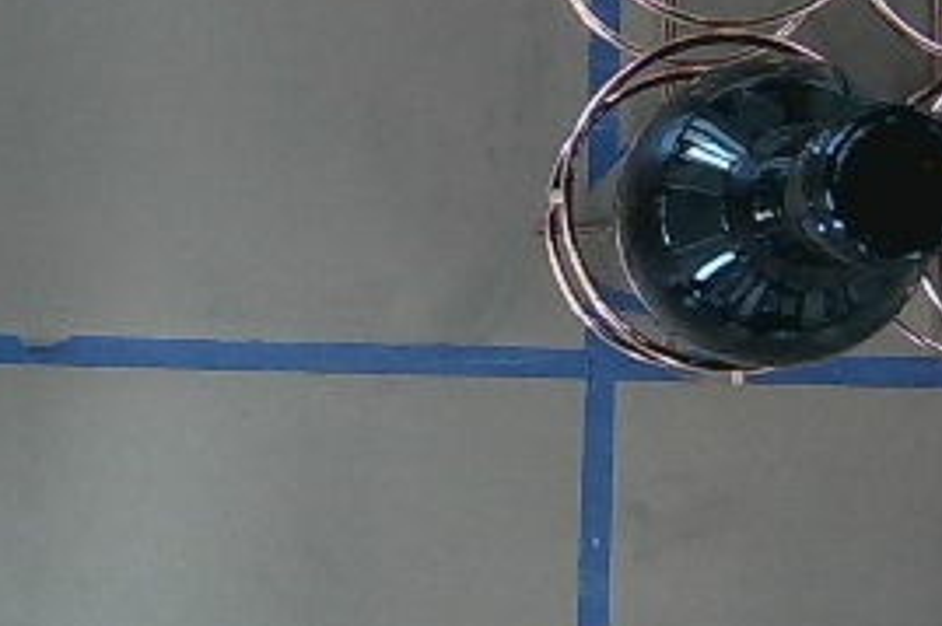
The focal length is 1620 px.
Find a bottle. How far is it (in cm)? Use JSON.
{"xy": [789, 201], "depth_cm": 29.3}
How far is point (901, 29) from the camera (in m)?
0.476
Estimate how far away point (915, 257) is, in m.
0.272
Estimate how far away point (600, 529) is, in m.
0.525
